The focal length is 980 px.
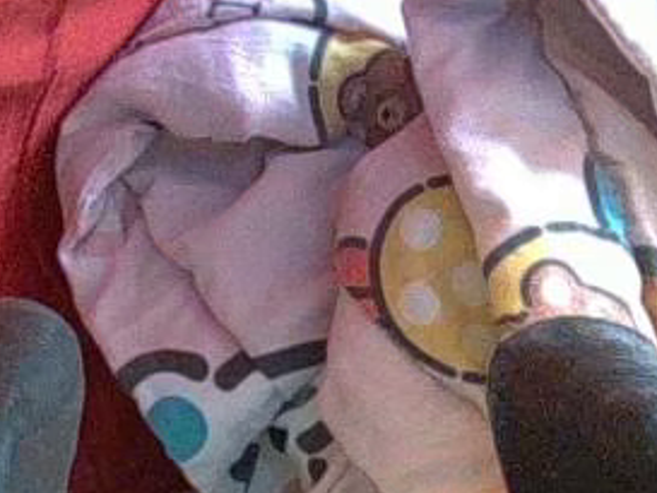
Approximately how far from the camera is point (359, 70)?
1.203ft

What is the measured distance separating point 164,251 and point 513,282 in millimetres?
140

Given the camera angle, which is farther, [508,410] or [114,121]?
[114,121]

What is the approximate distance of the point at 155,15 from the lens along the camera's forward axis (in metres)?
0.372

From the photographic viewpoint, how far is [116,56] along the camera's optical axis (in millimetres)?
371

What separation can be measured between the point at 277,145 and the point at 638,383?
296mm

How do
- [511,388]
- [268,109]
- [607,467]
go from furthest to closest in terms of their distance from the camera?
[268,109], [511,388], [607,467]

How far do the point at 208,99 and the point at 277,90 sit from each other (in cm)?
2.6

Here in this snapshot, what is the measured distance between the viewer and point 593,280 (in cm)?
30.0

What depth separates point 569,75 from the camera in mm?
320

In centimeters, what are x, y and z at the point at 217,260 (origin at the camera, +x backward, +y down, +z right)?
(-36.6, 0.6, -4.3)

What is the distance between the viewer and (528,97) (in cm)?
32.0

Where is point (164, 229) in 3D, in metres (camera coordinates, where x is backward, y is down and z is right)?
(-0.375, -0.006, -0.065)

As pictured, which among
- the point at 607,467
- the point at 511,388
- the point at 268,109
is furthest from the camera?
the point at 268,109

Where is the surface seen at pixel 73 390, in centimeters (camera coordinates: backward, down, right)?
(-9.5, 1.5, -2.6)

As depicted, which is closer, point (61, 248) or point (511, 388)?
point (511, 388)

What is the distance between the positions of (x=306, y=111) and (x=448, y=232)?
0.078 m

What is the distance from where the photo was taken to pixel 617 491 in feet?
0.259

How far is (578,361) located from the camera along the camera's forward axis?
0.093m

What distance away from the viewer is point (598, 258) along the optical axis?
304mm

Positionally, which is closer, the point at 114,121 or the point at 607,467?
the point at 607,467

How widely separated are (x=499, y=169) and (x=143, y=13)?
150 mm

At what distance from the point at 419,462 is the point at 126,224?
14.4 centimetres
